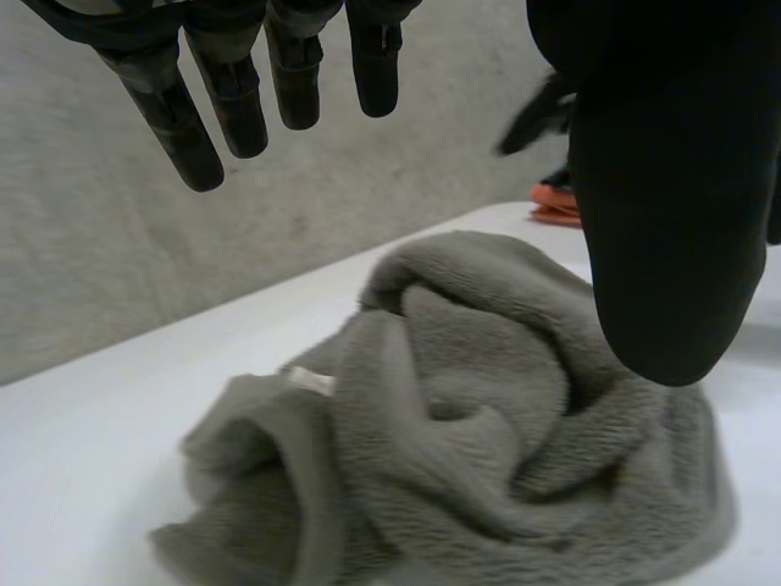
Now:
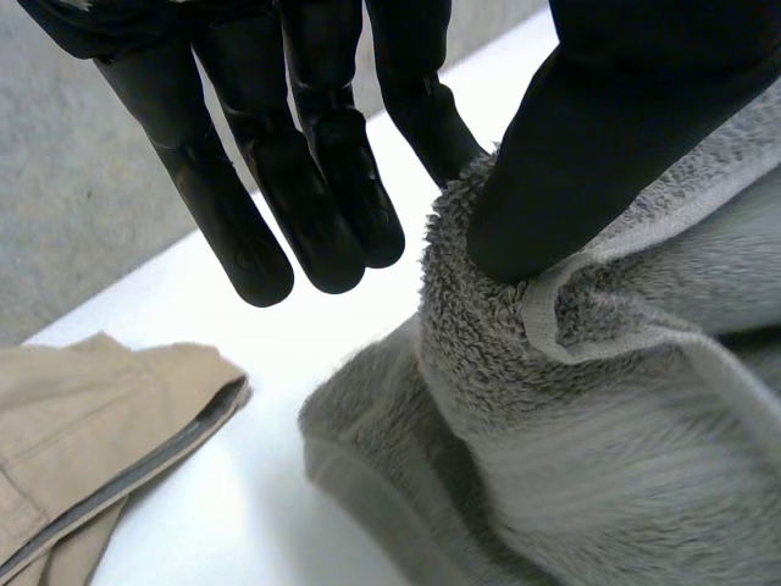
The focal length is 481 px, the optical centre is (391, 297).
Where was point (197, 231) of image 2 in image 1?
[55, 368]
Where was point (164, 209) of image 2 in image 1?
[20, 338]
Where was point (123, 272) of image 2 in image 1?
out of view
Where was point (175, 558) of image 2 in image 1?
out of view
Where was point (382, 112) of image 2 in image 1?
[303, 275]
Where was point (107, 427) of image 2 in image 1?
out of view
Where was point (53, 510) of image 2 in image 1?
out of view
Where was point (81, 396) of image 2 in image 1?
out of view
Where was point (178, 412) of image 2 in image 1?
out of view
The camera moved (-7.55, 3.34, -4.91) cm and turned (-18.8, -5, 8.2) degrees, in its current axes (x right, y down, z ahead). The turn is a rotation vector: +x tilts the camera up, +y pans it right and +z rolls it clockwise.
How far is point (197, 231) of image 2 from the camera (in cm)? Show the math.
Same point in image 1: (55, 368)
Lens distortion: small
Without the rotation = (55, 368) rotated by (18.8, 5, -8.2) degrees = (118, 251)
Disparity in x = 118 - 197 = -79 px
Pixels from centre = 118 - 391 = -273 px
Depth = (focal length * move right - pixels from centre * move ahead) / disparity = (481 * (-7.55) - (-273) * (-4.91)) / (-79) = (-3631.55 - 1340.43) / (-79) = -4971.98 / (-79) = 62.9 cm
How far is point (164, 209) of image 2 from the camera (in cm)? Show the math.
Same point in image 1: (20, 338)
Lens distortion: small
Without the rotation = (20, 338) rotated by (18.8, 5, -8.2) degrees = (78, 228)
Disparity in x = 78 - 164 = -86 px
Pixels from centre = 78 - 391 = -313 px
Depth = (focal length * move right - pixels from centre * move ahead) / disparity = (481 * (-7.55) - (-313) * (-4.91)) / (-86) = (-3631.55 - 1536.83) / (-86) = -5168.38 / (-86) = 60.1 cm
